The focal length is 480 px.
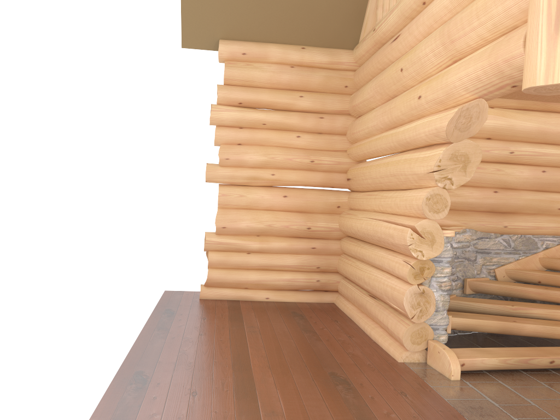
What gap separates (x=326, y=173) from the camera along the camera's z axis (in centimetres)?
844

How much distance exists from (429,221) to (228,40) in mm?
4766

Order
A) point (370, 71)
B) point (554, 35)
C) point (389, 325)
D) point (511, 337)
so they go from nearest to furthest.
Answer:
point (554, 35) < point (389, 325) < point (511, 337) < point (370, 71)

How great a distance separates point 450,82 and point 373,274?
2931 millimetres

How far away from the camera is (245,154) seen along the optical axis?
816cm

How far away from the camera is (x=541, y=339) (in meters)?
6.74

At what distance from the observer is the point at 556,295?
6271 millimetres

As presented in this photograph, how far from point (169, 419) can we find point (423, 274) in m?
3.09

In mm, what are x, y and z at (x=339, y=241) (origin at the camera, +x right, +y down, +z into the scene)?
(1047, 550, 8480)

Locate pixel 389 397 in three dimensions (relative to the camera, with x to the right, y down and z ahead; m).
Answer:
(1.00, 1.72, 4.43)

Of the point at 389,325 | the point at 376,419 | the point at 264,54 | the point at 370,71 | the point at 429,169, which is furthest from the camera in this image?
the point at 264,54

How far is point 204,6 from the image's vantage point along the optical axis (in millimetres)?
7751

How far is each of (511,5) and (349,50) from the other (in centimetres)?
484

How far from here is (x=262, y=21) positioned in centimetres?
797

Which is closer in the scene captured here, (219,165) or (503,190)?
(503,190)

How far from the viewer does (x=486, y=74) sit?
3990 millimetres

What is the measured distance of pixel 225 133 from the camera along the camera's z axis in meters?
8.15

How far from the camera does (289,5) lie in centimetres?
782

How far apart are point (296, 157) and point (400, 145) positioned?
2.56 m

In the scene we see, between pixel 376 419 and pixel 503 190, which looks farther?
pixel 503 190

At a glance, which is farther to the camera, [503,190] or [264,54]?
[264,54]

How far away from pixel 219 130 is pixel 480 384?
17.8 feet

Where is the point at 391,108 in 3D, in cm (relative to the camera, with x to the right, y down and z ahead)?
(142, -129, 617)
